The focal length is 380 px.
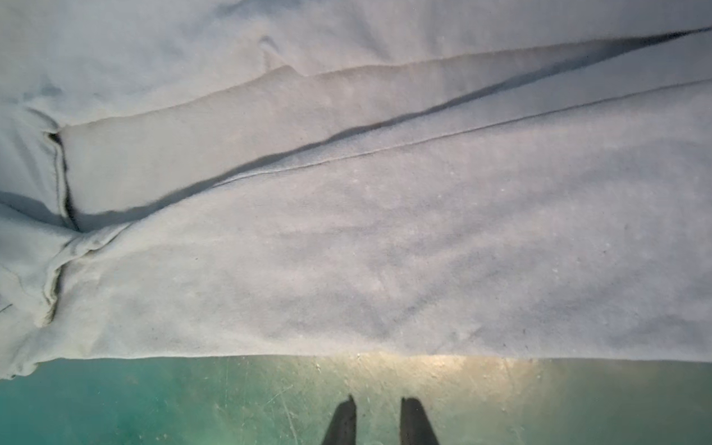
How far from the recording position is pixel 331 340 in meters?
0.215

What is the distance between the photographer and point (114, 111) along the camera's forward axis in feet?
0.718

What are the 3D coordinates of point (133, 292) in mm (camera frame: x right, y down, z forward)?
(-152, 44, 267)

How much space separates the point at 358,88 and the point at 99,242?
206mm

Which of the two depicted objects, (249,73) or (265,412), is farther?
(265,412)

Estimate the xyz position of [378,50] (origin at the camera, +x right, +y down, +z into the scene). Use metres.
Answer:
(0.010, -0.067, 0.156)

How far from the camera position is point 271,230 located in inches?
8.12

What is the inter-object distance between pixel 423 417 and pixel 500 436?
0.139 meters

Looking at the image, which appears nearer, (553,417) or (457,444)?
(553,417)

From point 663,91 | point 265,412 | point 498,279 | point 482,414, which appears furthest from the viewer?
point 265,412

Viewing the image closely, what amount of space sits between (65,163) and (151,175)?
0.074 meters

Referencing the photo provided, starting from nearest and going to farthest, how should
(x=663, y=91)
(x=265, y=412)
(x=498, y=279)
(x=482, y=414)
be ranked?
(x=663, y=91), (x=498, y=279), (x=482, y=414), (x=265, y=412)

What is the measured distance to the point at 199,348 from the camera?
0.258m

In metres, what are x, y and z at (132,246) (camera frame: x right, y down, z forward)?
(-0.143, 0.014, 0.249)

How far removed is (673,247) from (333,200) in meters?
0.142

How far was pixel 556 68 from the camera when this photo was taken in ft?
0.451

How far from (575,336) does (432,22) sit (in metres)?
0.139

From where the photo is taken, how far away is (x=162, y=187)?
22.8cm

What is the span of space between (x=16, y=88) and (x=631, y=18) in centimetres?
33.0

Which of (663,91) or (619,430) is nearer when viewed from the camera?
(663,91)

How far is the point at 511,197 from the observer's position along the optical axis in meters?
0.156

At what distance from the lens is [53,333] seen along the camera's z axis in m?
0.325

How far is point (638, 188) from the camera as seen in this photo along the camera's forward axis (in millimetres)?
138
